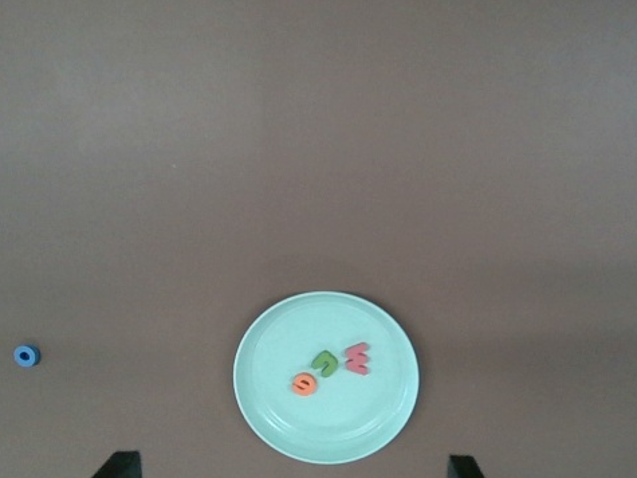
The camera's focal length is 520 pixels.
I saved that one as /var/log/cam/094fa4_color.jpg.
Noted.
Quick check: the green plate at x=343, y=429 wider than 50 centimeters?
no

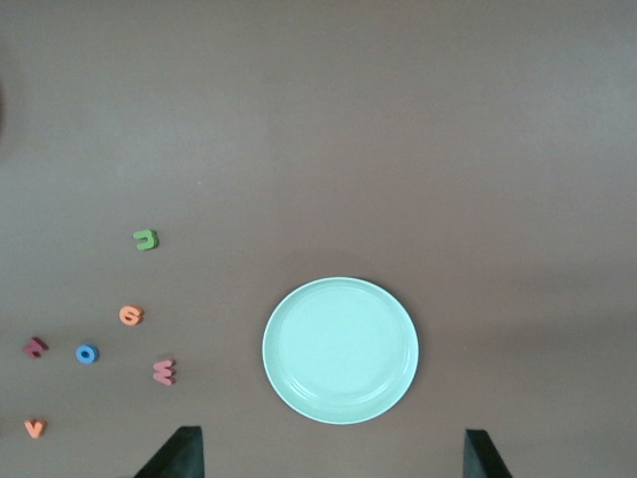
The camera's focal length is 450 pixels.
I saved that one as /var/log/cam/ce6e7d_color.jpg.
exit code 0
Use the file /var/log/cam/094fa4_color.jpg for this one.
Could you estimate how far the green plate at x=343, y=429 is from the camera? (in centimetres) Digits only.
58.6

